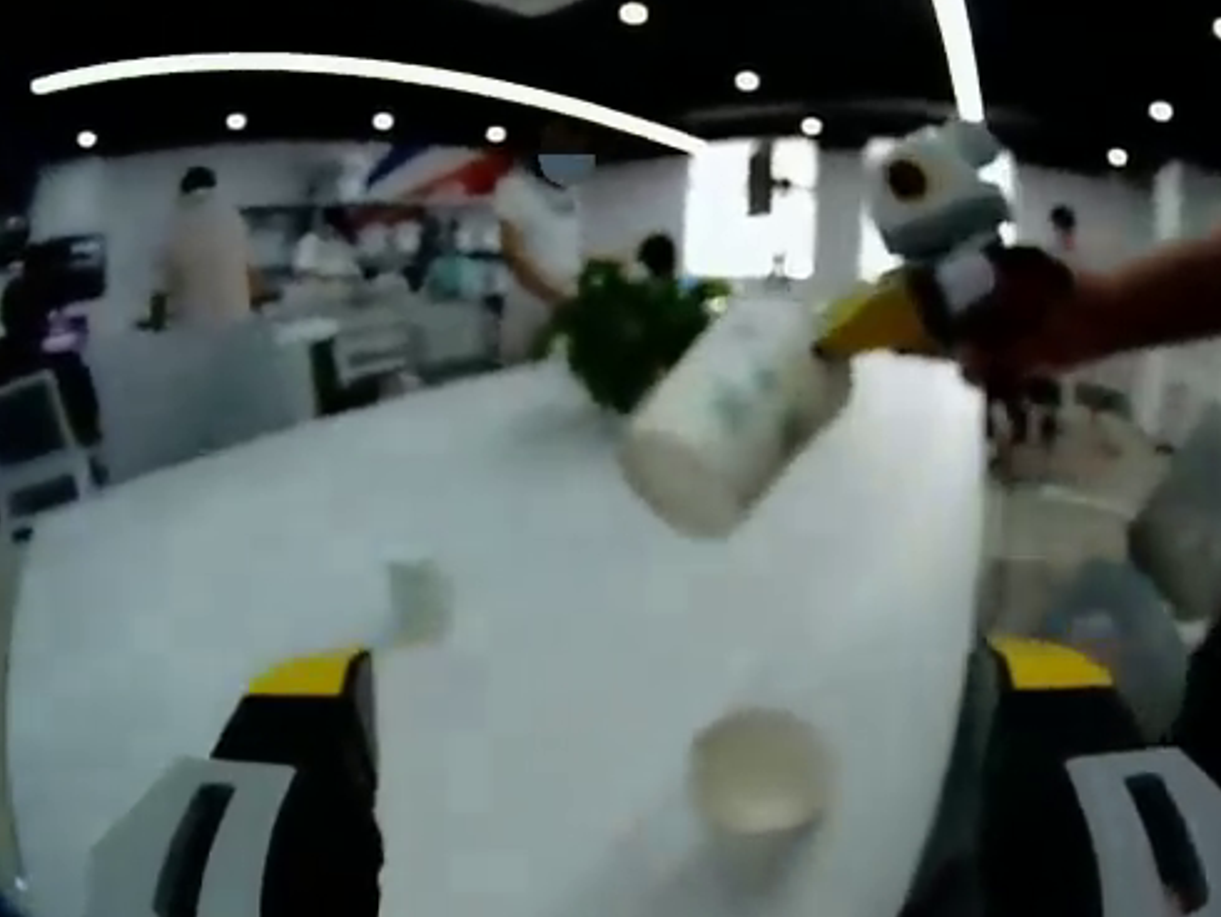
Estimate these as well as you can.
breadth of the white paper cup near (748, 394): 5 cm
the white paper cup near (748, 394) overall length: 9 cm
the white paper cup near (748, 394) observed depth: 18 cm
